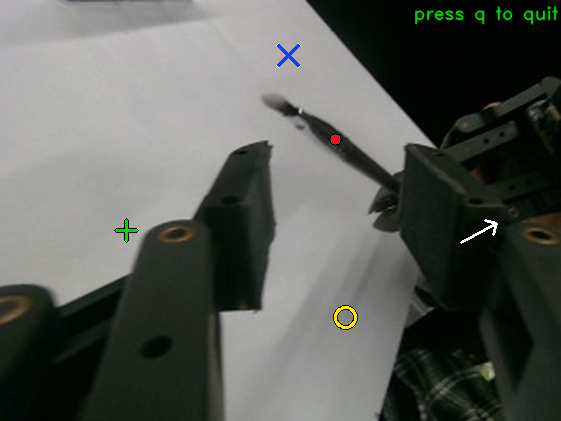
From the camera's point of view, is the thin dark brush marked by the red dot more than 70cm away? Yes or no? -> no
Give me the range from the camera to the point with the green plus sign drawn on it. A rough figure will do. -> 19cm
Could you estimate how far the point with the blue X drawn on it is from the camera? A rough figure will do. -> 40cm
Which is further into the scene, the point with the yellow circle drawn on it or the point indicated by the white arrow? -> the point with the yellow circle drawn on it
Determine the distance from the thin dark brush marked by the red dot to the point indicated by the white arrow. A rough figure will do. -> 29cm
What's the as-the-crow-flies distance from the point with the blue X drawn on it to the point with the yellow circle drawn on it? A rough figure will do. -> 28cm
